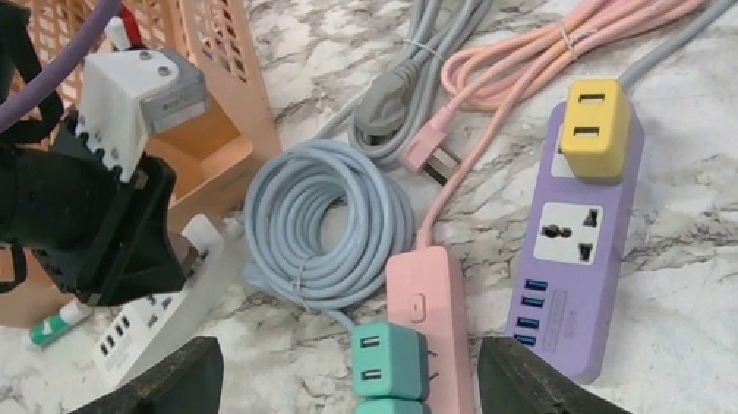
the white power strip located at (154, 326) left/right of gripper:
left
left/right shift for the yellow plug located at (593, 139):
right 11.3 cm
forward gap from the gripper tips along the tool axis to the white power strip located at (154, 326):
20.8 cm
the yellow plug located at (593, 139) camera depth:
31.0 cm
